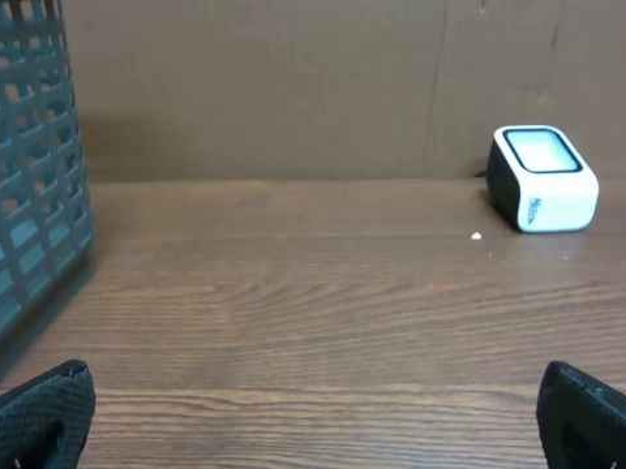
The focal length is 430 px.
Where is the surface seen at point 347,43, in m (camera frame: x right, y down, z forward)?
(0.044, -0.245, 0.544)

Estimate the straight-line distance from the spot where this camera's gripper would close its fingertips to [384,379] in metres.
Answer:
0.226

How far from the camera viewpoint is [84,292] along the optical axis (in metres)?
0.396

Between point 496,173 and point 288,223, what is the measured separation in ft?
0.858

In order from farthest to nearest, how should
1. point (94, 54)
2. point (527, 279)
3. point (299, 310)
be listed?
1. point (94, 54)
2. point (527, 279)
3. point (299, 310)

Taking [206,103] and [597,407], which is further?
[206,103]

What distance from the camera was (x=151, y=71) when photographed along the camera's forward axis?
0.561m

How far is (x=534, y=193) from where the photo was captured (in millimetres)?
459

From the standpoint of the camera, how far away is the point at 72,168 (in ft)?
1.188

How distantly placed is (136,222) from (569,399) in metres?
0.514

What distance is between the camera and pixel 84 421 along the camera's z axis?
85 mm

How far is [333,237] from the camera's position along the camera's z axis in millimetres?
475

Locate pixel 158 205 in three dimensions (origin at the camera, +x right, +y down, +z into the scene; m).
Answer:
(-0.203, -0.039, 0.554)

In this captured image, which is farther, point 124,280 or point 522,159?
point 522,159

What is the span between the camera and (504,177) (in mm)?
501

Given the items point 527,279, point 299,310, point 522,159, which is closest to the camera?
point 299,310

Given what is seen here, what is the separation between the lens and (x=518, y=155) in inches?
19.21

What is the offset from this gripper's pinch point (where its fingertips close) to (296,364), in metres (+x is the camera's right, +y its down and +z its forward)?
(-0.011, 0.063, 0.223)

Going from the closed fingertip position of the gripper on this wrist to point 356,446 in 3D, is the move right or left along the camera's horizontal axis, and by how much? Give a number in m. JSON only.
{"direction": "right", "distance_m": 0.028}

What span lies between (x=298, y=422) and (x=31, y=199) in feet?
0.816

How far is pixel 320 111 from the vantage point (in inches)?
23.10

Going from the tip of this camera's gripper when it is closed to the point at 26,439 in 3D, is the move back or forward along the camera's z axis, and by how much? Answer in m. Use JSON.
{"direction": "back", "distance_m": 0.026}

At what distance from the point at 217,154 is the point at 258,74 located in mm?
129

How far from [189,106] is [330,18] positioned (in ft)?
0.724

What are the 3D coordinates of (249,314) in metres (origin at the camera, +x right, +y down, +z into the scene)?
(-0.055, 0.069, 0.367)

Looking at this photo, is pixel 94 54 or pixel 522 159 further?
pixel 94 54

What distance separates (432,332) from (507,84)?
0.394 metres
